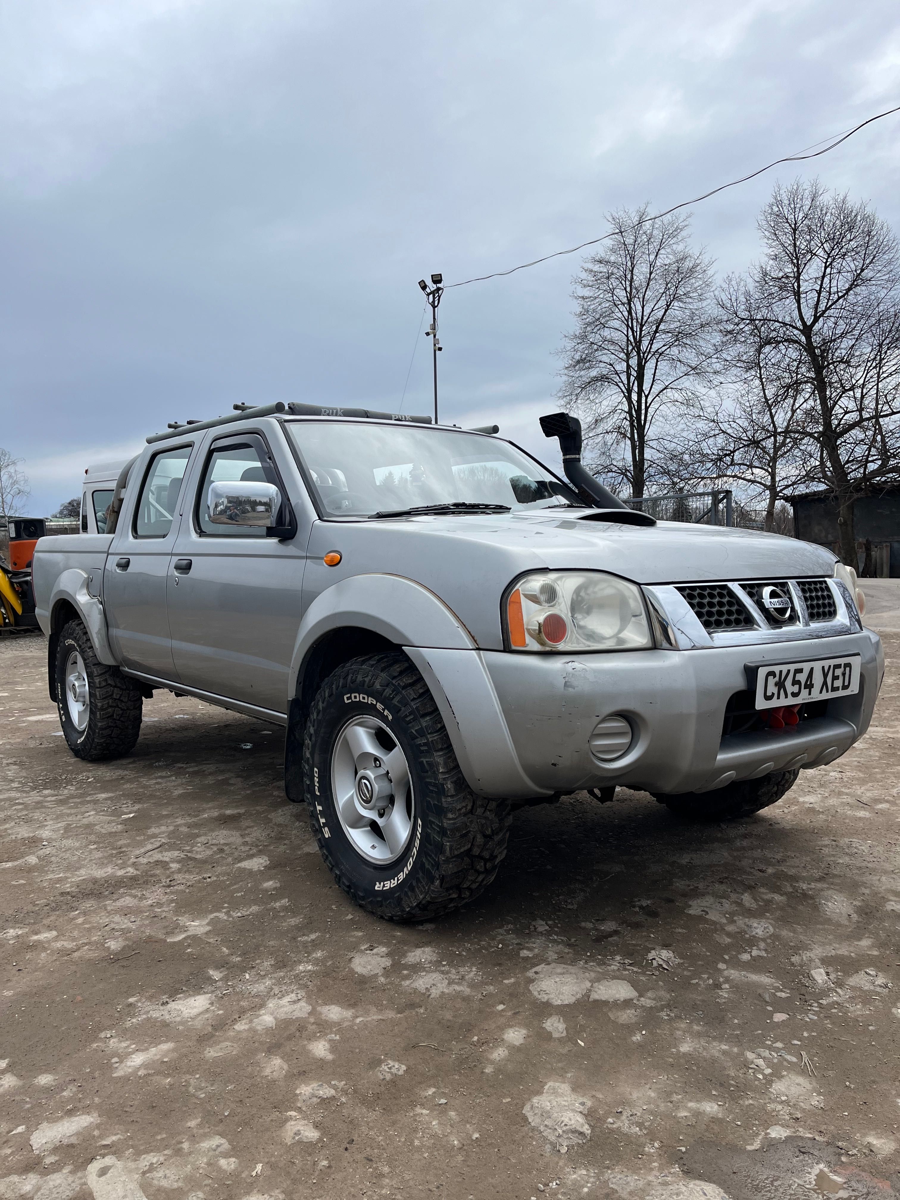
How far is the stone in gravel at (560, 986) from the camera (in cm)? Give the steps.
Edges: (529, 986), (591, 982)
True size ≈ 17.5 cm
Apparent size = √((591 − 529)² + (986 − 982)²) = 62 px
Focal length ≈ 880 px
Distance = focal length × true size ÷ apparent size = 880 × 17.5 ÷ 62 = 248.4 cm
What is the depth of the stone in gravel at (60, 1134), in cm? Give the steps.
Edges: (31, 1147), (97, 1115)
True size ≈ 15.8 cm
Apparent size = √((97 − 31)² + (1147 − 1115)²) = 73 px
Distance = focal length × true size ÷ apparent size = 880 × 15.8 ÷ 73 = 190.5 cm
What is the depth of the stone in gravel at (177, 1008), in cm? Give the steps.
Edges: (149, 1015), (212, 1004)
True size ≈ 17.5 cm
Apparent size = √((212 − 149)² + (1015 − 1004)²) = 64 px
Distance = focal length × true size ÷ apparent size = 880 × 17.5 ÷ 64 = 240.6 cm
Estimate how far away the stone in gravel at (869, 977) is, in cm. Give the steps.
Edges: (846, 983), (890, 982)
True size ≈ 12.5 cm
Apparent size = √((890 − 846)² + (983 − 982)²) = 44 px
Distance = focal length × true size ÷ apparent size = 880 × 12.5 ÷ 44 = 250.0 cm
